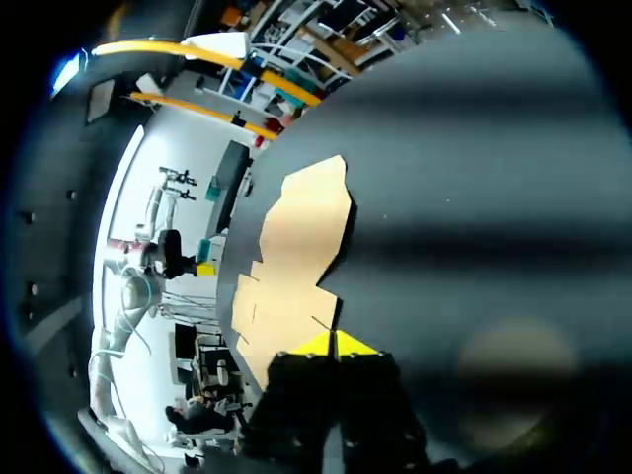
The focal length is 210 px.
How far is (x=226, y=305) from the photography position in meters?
0.595

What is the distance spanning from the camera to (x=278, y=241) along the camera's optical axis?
0.362m

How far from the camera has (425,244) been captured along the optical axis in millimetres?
156

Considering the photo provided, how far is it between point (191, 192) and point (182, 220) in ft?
1.494

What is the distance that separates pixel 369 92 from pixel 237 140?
348.7cm

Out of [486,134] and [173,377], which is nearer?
[486,134]

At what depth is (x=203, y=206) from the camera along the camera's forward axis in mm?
2654

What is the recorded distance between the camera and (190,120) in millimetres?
2305

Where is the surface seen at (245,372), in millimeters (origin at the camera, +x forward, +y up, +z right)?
(387, -271, -194)

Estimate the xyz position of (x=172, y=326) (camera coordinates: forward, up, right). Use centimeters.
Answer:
(243.6, -115.7, -251.8)

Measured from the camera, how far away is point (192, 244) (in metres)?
2.568

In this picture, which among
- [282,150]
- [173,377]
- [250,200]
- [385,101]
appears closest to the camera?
[385,101]

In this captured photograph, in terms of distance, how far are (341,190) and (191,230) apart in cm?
311.2

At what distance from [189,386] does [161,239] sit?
3326 mm

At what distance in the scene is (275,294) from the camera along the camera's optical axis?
33.3 centimetres

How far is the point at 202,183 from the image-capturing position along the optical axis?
8.559ft

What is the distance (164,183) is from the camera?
102.6 cm

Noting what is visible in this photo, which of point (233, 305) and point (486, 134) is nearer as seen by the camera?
point (486, 134)

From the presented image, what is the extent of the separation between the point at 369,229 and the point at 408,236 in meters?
0.047

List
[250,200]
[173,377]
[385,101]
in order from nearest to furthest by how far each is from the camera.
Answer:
1. [385,101]
2. [250,200]
3. [173,377]

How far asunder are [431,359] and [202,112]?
1.220m

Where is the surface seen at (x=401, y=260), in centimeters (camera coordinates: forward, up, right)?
(17.0, -0.6, 6.1)

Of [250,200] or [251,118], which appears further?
[251,118]
